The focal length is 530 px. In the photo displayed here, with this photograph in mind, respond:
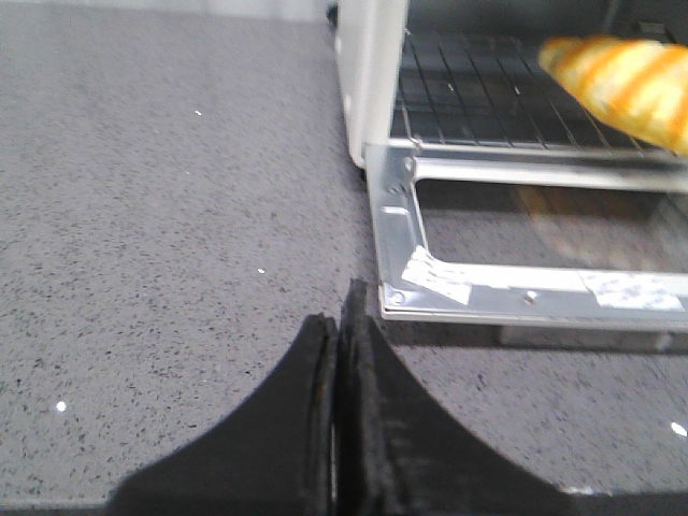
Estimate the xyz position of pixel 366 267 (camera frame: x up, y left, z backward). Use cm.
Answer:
(-2.2, -1.4, -35.2)

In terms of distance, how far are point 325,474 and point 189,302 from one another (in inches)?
10.25

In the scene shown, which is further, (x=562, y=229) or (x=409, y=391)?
(x=562, y=229)

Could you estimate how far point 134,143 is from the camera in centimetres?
44.5

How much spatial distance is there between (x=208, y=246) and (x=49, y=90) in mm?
280

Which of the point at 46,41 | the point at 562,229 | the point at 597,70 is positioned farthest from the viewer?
the point at 46,41

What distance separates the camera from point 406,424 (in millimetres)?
74

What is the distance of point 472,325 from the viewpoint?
321 millimetres

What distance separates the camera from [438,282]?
0.29 meters

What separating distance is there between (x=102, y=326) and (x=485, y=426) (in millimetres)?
214

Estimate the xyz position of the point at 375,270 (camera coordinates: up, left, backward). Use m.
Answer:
(-0.024, -0.021, -0.351)

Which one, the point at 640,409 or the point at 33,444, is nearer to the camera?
the point at 33,444

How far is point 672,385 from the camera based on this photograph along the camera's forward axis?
299 millimetres

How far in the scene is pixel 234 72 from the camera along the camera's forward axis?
0.57 metres

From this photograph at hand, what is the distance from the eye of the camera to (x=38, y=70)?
53.6cm

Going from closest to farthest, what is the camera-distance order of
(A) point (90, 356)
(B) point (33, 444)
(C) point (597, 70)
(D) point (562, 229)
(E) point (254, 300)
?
(B) point (33, 444)
(A) point (90, 356)
(E) point (254, 300)
(C) point (597, 70)
(D) point (562, 229)

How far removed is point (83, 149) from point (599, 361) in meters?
0.41

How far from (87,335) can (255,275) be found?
3.93 inches

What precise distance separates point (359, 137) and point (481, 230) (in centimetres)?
11.4

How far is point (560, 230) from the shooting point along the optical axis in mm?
399

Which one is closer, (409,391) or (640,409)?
(409,391)

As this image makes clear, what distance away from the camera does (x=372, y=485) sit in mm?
64

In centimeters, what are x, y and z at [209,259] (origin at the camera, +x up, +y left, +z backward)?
(-1.7, 8.9, -34.6)
